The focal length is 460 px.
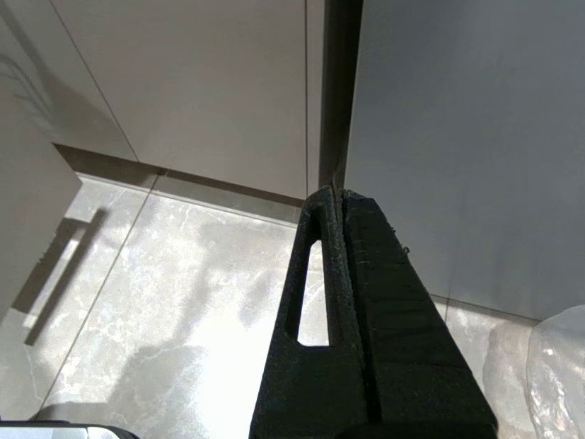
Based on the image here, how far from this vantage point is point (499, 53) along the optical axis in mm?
343

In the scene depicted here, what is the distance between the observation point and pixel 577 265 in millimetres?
566

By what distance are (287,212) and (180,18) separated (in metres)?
0.461

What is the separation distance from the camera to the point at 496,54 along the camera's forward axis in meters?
0.345

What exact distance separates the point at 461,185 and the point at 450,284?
29.6 cm

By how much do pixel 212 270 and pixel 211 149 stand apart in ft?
0.784

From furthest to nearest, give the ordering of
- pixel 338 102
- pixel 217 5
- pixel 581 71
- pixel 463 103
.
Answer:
pixel 338 102 → pixel 217 5 → pixel 463 103 → pixel 581 71

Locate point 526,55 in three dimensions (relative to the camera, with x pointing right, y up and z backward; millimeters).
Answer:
(175, 123, -336)

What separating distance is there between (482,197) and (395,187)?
0.330 feet

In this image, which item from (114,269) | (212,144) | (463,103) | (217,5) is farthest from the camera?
(114,269)

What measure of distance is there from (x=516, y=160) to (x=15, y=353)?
85.8cm

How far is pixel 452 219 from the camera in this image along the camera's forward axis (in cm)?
57.3

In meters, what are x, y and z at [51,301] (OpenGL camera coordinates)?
(-0.450, -0.154, -0.857)

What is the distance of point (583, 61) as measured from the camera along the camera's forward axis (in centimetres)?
32.5

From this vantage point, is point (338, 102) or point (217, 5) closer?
point (217, 5)

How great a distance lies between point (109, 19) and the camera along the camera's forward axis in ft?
1.822

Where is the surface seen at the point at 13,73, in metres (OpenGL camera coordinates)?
(-0.440, 0.230, -0.724)

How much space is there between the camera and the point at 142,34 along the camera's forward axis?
56.1cm

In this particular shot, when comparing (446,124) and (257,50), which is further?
(257,50)

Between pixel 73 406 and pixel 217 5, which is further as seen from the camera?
pixel 73 406

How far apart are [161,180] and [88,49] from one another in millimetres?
383

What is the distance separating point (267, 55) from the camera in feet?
1.759

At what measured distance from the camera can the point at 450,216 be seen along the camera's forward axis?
567 millimetres
